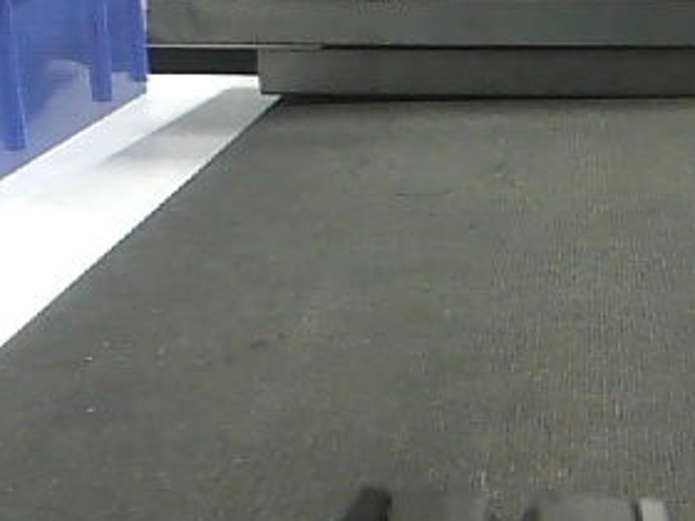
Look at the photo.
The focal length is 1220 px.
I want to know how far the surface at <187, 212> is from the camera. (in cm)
81.8 cm.
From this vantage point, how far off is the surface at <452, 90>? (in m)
1.045 m.
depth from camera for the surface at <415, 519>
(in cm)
10.4 cm.
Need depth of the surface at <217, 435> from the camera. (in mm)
495 mm.
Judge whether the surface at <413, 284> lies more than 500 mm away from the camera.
Yep.
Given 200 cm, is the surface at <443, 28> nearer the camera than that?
Yep.
